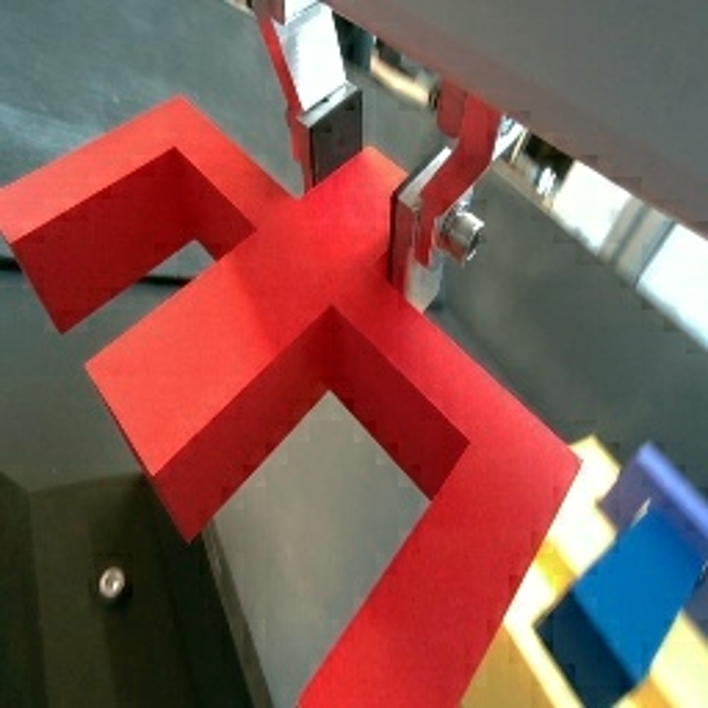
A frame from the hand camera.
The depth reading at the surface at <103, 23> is 0.329m.
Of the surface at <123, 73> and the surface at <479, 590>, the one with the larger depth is the surface at <123, 73>.
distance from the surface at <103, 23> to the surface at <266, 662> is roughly 0.358m
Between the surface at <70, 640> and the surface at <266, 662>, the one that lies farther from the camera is the surface at <266, 662>.
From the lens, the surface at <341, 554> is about 0.259m away.
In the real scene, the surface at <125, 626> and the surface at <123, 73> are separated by 0.306m, point to point.
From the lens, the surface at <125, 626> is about 0.178m away.
